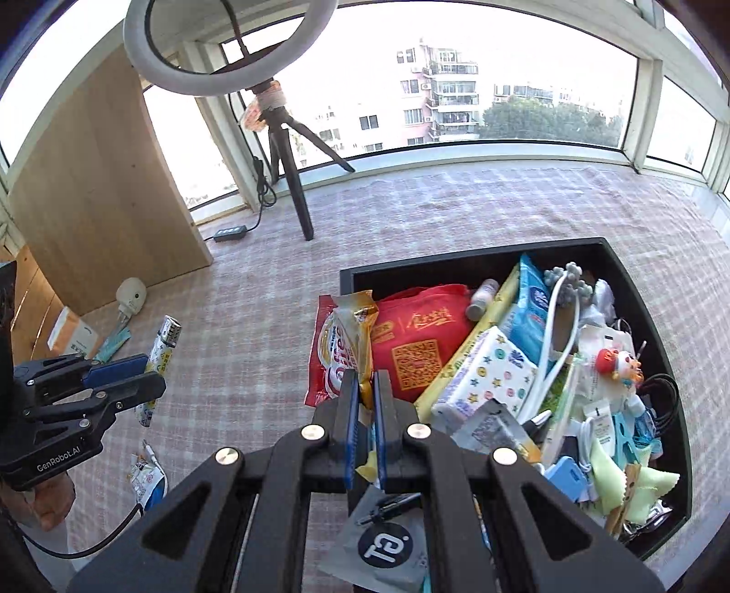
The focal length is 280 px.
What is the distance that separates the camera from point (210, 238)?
17.04 inches

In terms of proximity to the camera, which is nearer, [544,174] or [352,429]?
[352,429]

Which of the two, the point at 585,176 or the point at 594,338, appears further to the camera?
the point at 585,176

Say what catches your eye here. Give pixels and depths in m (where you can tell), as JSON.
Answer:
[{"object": "tripod", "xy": [292, 182], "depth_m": 0.329}, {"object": "wooden panel", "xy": [100, 192]}, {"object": "red pouch", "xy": [420, 346], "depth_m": 0.211}, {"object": "tissue pack", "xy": [73, 337]}, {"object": "white plug", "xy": [130, 297], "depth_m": 0.341}]

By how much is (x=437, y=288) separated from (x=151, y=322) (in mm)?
418

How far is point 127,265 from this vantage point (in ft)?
1.190

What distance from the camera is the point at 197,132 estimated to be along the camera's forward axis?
0.354 meters

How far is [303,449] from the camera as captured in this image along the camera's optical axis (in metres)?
0.069

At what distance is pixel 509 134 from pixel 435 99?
0.541 feet

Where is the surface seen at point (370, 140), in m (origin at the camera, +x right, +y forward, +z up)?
(0.007, 0.428, 0.283)

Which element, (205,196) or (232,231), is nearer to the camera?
(232,231)

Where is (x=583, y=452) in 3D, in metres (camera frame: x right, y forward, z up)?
(0.153, 0.132, -0.105)

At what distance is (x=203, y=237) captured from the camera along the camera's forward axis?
17.26 inches

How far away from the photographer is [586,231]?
30.3cm

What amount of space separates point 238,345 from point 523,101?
1.999 ft

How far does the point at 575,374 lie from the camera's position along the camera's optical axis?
0.165 m

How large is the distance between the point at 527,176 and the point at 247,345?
19.69 inches

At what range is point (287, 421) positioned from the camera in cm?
23.9
